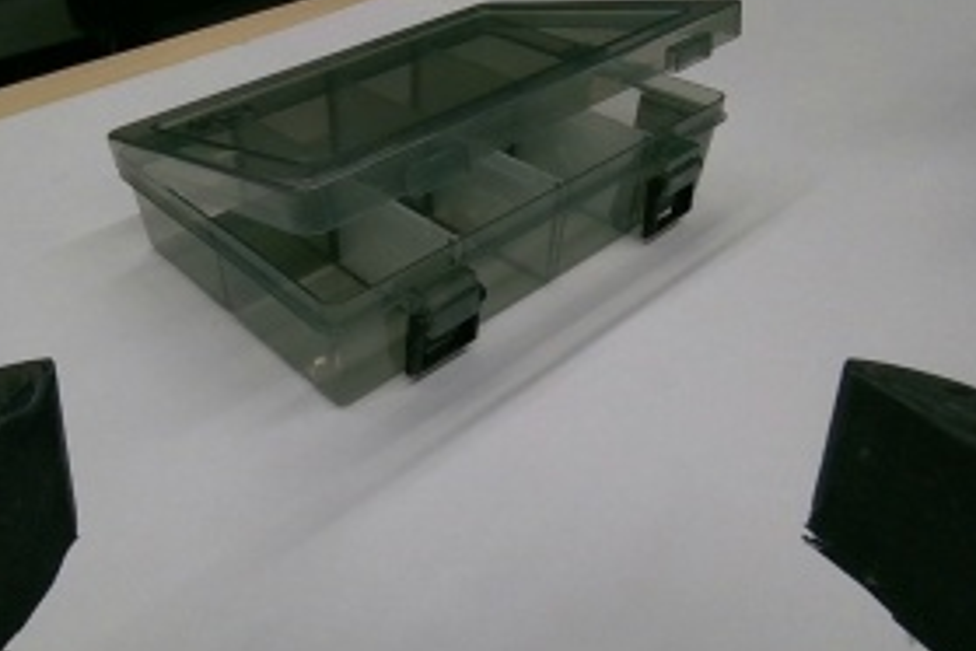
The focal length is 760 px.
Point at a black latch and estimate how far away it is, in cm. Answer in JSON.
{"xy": [446, 313], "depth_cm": 22.7}
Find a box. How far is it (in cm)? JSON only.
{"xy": [372, 190], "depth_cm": 21.6}
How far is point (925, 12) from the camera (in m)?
0.463
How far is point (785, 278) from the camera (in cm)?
27.6
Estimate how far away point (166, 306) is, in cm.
27.7
